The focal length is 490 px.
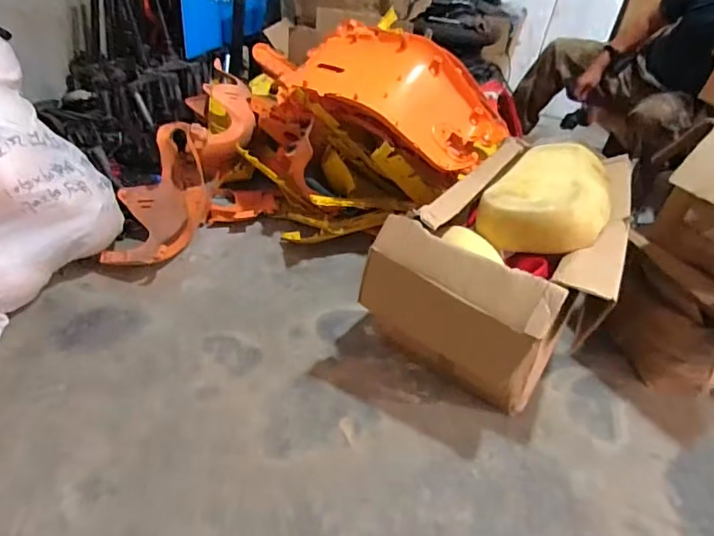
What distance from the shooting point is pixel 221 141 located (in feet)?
5.46

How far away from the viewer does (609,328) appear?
1338mm

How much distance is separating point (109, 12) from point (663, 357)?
6.292 ft

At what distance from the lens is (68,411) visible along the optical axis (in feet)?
3.60

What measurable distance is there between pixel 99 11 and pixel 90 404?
4.011 ft

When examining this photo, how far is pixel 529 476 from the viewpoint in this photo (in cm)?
109.6

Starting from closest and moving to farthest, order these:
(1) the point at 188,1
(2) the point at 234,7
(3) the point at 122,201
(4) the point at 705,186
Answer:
(4) the point at 705,186 < (3) the point at 122,201 < (1) the point at 188,1 < (2) the point at 234,7

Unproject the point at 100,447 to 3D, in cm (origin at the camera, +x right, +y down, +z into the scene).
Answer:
(-55.2, 38.6, 106.4)

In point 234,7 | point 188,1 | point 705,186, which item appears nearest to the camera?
point 705,186

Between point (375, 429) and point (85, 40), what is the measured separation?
5.156 ft

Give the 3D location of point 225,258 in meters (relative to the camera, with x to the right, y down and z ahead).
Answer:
(-0.420, -0.032, 1.572)

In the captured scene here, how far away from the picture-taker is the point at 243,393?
1.19m

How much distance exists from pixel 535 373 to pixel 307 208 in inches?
34.91

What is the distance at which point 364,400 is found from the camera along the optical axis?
47.11 inches

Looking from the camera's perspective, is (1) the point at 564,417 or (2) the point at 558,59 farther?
(2) the point at 558,59

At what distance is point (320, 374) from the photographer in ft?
4.12

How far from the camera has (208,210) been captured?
5.514 feet

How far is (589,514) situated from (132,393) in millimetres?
1054

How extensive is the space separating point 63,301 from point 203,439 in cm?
59.1

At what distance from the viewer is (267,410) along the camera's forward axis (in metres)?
1.17

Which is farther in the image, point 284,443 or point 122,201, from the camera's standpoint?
point 122,201

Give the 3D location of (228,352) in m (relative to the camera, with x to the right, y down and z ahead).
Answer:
(-0.331, 0.217, 1.273)

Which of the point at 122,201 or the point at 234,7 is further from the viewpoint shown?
the point at 234,7
